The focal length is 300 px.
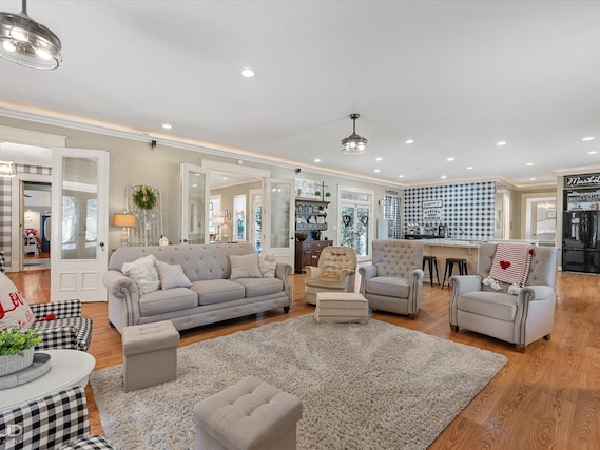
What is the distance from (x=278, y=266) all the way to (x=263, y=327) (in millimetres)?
994

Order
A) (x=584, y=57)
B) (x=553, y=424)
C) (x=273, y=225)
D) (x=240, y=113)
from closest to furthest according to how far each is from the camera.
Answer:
1. (x=553, y=424)
2. (x=584, y=57)
3. (x=240, y=113)
4. (x=273, y=225)

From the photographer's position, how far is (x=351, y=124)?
472 cm

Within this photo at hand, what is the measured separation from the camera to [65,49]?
2.59 meters

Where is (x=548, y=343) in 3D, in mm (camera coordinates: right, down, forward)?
(2722, 1296, 3452)

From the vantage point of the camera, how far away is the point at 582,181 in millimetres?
8409

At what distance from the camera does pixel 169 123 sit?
4729 mm

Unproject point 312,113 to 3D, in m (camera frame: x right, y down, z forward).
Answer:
(0.17, -1.55, 4.21)

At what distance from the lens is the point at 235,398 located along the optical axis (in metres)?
1.54

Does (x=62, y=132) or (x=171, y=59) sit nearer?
(x=171, y=59)

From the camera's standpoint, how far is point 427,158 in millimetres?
7090

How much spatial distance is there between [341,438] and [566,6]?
10.4 ft

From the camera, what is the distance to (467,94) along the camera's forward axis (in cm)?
358

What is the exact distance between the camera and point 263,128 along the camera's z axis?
491cm

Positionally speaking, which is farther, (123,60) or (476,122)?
(476,122)

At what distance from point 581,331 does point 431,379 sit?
8.82 ft

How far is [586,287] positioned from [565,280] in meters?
0.75

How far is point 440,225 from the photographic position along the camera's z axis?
11119 millimetres

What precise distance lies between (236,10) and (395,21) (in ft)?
3.83

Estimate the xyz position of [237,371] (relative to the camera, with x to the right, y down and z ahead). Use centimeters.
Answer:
(-53, 124, 254)

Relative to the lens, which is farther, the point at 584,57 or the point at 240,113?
the point at 240,113

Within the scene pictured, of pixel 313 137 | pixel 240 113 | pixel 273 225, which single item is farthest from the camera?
pixel 273 225

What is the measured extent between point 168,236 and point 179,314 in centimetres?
273
